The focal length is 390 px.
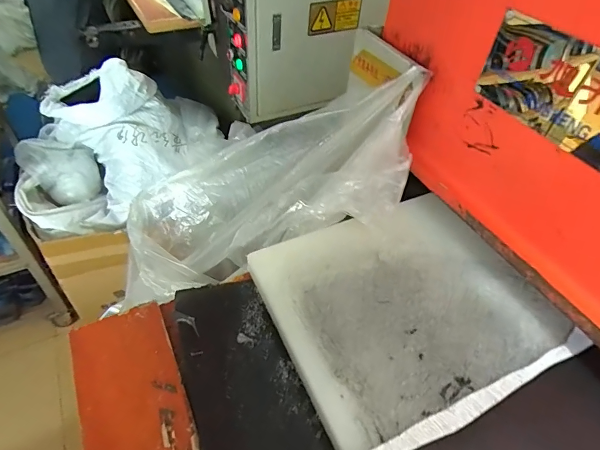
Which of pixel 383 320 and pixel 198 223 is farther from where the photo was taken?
pixel 198 223

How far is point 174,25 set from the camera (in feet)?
3.809

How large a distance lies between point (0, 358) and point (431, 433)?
1508 mm

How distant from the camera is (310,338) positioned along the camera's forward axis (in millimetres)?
486

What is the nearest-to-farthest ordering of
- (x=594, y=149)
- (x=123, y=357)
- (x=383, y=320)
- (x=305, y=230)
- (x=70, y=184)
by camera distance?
(x=594, y=149)
(x=123, y=357)
(x=383, y=320)
(x=305, y=230)
(x=70, y=184)

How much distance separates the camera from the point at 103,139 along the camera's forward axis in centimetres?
125.6

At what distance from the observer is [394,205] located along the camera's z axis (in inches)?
21.87

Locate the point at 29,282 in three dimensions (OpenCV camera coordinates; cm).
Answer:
(-96.4, 20.5, 137.8)

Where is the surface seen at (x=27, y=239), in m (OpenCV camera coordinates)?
(-0.844, 0.044, 1.198)

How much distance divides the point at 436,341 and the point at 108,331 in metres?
0.411

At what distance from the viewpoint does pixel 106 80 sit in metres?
1.155

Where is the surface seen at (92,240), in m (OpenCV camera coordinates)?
(-0.655, 0.050, 1.223)

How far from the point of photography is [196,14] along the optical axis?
1.282m

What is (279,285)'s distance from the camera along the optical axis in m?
0.533

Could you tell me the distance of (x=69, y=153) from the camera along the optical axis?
1208 mm

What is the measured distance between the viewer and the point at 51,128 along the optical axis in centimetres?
118.6

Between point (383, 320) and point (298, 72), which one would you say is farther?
point (298, 72)

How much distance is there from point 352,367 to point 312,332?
6.4cm

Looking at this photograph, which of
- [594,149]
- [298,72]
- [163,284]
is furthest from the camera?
[298,72]

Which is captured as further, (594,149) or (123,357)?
(123,357)

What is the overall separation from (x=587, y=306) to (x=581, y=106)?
0.755 feet

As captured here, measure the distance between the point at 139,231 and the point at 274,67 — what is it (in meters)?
0.568

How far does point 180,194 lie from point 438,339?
0.531 meters
